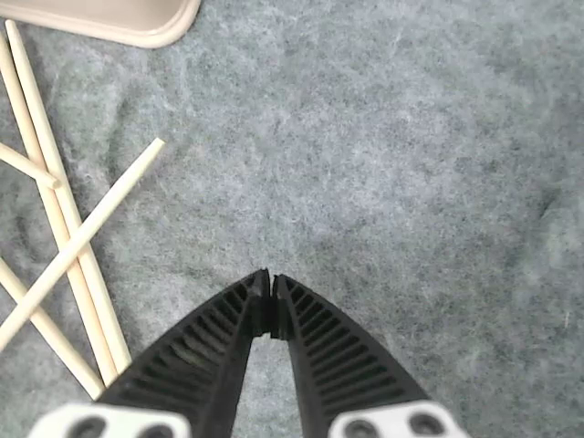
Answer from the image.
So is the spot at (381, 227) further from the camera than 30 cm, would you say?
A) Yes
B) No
B

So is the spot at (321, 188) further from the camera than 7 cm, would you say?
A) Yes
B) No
A

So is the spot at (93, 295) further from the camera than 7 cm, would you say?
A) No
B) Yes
B

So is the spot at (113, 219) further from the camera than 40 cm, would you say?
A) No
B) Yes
A

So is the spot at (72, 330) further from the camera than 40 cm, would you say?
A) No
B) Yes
A

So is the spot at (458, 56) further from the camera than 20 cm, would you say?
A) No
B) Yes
A

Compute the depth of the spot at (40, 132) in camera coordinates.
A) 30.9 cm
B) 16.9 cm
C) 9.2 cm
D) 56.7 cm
B

